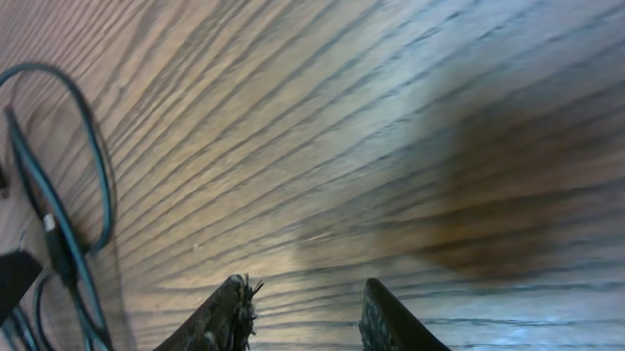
Tell me the distance from the viewpoint to the spot at pixel (111,90). In inches, please. Round it. Answer in JSON.
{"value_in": 7}
Tell me the distance from the viewpoint to the spot at pixel (267,289). In inches, please. Round it. Answer in JSON.
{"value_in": 6}
Tell me the distance from the viewpoint to the spot at pixel (384,202). In inches, please. Round it. Answer in JSON.
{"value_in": 4}
Tell me the distance from the viewpoint to the spot at pixel (167,70). In inches, please. Round it. Answer in JSON.
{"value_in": 6}
Tell me the distance from the viewpoint to the spot at pixel (56,135). In inches, please. Round it. Answer in JSON.
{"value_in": 8}
Tell me the distance from the viewpoint to the spot at pixel (251,70). In inches, please. Round it. Answer in JSON.
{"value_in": 5}
What depth would a depth sensor at the camera report for the spot at pixel (409,298), in inches? Round it. Answer in JSON.
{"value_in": 4}
Say how far the spot at pixel (56,135) is from the spot at pixel (409,298). In inches, please. Round it. Answer in JSON.
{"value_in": 9}
